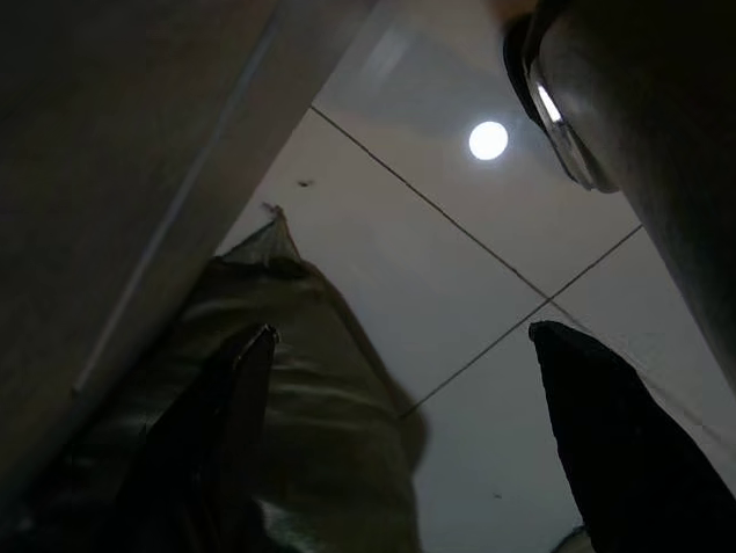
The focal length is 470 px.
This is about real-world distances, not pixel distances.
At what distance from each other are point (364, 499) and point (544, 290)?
0.360 m

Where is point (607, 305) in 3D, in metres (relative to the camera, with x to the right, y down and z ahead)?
(0.331, 0.040, 0.644)

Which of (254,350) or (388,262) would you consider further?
(388,262)

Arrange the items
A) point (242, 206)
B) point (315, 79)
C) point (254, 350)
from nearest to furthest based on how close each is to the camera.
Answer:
point (254, 350)
point (315, 79)
point (242, 206)

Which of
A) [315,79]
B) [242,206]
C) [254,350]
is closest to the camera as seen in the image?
[254,350]

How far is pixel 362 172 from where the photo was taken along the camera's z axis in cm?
59.8

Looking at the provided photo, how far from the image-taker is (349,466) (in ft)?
1.881

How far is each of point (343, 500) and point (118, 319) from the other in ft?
1.048

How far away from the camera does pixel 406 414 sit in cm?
79.6

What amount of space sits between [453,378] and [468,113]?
40.4 cm

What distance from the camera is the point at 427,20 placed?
507 mm

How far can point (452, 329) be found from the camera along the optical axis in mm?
697

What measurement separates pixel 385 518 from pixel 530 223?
410 mm

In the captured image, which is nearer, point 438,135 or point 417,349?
point 438,135

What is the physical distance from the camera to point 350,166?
59.7 cm

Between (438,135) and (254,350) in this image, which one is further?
(438,135)

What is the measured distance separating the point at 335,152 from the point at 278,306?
8.31 inches

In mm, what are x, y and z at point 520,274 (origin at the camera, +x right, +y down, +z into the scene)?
(208, -4, 637)

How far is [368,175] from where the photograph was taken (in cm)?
59.9

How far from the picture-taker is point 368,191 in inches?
24.00

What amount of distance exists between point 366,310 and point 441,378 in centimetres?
16.9

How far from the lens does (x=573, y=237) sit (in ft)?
1.980

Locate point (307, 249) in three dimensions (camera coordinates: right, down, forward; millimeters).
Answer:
(-86, -38, 664)
